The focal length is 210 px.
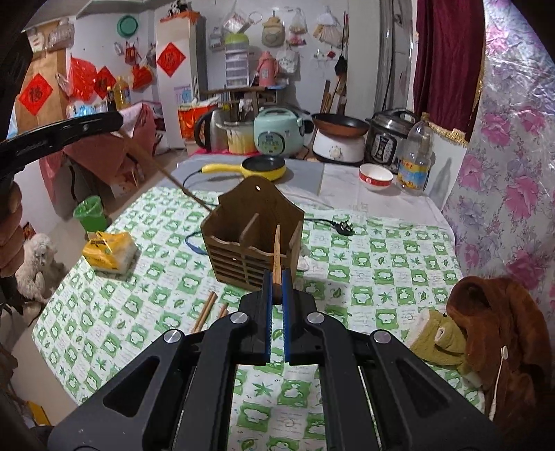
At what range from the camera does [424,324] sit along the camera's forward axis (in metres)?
0.258

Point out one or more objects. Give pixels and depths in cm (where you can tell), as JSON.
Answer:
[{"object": "brown wooden utensil holder", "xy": [255, 236], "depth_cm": 32.9}, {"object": "yellow tissue pack", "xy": [109, 251], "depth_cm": 34.4}, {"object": "green plush", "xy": [430, 342], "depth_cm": 23.2}, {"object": "yellow pan", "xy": [263, 166], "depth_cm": 69.2}, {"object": "wooden chopstick", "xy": [276, 256]}, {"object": "green checked tablecloth", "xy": [381, 277], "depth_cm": 37.9}]

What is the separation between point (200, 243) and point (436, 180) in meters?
0.895

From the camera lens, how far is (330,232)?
0.487 m

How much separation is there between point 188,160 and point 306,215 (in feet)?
2.060

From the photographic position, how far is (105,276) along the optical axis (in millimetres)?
365

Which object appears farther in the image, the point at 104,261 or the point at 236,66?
the point at 236,66

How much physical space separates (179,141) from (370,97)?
2260 millimetres

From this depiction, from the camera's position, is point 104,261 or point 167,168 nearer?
point 104,261

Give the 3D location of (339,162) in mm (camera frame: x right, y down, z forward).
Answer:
(241, -234, 794)

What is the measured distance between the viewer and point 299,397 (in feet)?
0.727

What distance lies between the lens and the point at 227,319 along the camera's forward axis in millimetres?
76

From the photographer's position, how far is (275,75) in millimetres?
1692

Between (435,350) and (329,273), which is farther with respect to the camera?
(329,273)

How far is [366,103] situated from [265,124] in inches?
61.83

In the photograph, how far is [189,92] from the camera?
1890mm

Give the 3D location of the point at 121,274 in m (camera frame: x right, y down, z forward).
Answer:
(-0.354, 0.119, 0.376)

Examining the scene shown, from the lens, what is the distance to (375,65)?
1.483m
